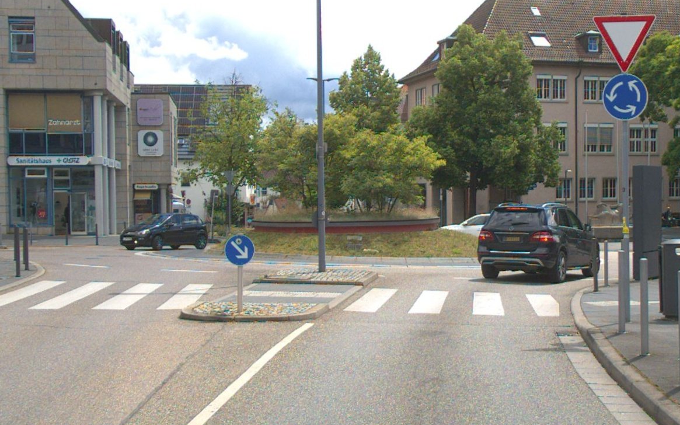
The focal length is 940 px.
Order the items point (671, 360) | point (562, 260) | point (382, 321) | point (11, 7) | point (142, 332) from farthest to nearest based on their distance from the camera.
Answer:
point (11, 7), point (562, 260), point (382, 321), point (142, 332), point (671, 360)

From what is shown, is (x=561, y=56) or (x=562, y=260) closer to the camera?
(x=562, y=260)

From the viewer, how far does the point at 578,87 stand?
6749 cm

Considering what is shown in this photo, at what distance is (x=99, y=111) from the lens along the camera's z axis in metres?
48.1

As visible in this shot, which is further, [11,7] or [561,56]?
[561,56]

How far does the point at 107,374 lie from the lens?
357 inches

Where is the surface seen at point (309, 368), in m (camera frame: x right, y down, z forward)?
(-0.29, 1.46, 9.26)

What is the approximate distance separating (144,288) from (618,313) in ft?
30.7

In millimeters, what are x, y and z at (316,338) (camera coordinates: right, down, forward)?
(-284, 1443, 11345)

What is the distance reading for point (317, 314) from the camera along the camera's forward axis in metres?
13.4

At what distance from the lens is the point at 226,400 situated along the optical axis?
7833mm

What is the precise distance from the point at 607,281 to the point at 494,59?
36.1 m

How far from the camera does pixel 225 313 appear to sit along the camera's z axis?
43.0 feet

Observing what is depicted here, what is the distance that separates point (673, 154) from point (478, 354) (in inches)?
2005

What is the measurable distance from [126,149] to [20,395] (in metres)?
50.2

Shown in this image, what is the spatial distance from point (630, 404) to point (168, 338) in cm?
583

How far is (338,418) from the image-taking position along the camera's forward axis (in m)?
7.18

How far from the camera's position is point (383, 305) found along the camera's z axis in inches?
607

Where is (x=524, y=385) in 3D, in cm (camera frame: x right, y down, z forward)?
(169, 151, 856)

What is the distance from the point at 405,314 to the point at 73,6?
37790 millimetres

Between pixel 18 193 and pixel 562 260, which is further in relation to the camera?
pixel 18 193

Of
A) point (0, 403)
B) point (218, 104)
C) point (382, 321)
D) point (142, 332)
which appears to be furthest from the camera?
point (218, 104)

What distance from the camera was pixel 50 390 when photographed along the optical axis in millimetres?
8364
